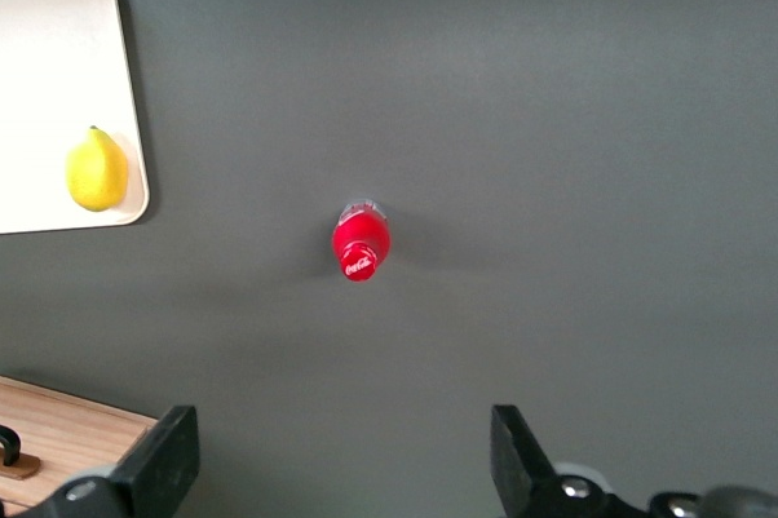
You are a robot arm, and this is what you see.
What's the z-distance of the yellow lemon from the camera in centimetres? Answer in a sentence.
I'd say 49 cm.
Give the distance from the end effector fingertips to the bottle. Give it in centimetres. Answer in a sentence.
That's about 25 cm.
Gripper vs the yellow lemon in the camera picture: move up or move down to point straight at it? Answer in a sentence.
It's up.
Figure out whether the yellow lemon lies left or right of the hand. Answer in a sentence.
Pretty sure it's left.
